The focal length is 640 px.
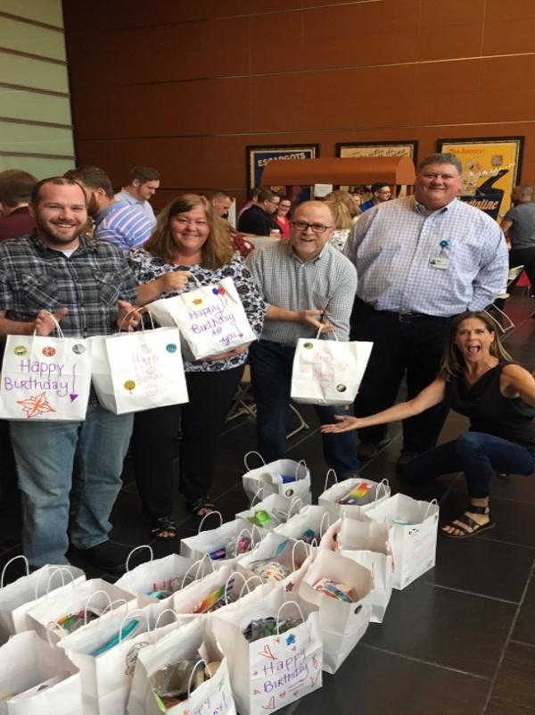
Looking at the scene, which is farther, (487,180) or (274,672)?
(487,180)

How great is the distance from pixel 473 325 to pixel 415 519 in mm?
861

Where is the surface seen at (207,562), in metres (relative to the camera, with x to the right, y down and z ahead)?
(-0.19, 0.65, 2.03)

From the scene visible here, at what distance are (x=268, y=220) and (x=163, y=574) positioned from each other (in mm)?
4934

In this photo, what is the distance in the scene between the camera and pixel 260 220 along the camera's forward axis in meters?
6.37

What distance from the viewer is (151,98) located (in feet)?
35.1

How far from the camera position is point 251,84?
10016 millimetres

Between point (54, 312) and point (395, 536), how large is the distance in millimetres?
1378

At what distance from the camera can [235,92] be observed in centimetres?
1012

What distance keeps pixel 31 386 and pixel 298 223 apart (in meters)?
1.24

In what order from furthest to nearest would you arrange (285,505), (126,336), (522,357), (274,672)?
(522,357), (285,505), (126,336), (274,672)

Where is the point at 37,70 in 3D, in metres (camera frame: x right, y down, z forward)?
(-3.79, -4.73, 10.52)

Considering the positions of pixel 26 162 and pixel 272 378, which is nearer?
pixel 272 378

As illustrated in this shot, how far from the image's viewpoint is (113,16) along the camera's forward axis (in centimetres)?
1062

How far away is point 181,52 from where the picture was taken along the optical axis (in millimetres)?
10328

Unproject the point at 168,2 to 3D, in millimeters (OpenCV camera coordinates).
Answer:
(-1576, -5677, 10188)

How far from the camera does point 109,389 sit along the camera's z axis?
2.12m

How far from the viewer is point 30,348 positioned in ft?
6.46

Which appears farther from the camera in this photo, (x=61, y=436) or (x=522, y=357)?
(x=522, y=357)

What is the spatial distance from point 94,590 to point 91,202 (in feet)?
8.15

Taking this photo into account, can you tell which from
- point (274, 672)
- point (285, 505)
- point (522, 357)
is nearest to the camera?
point (274, 672)

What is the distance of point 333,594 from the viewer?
6.44 feet

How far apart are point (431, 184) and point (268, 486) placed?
158cm
